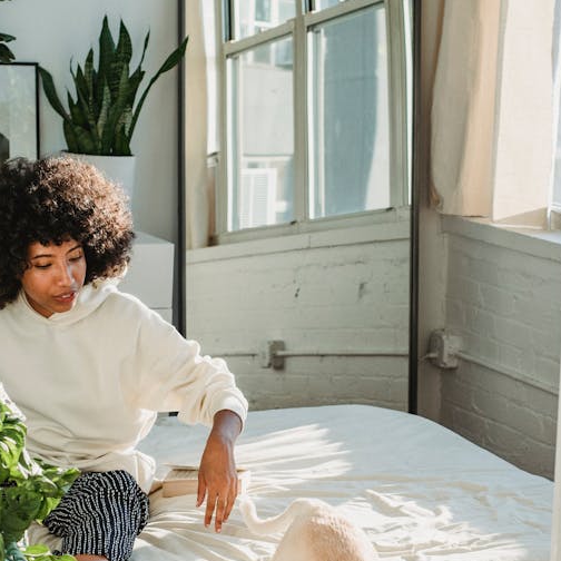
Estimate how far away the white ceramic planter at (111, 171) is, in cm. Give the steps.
Edge pixels: (68, 154), (132, 200)
Actual size: about 23.3 cm
Size in pixels = sqrt((132 - 68)^2 + (200 - 154)^2) = 79 px
Focal length: about 1380 px
Depth = focal length * actual size / size in pixels = 1380 * 23.3 / 79 = 407.0 cm
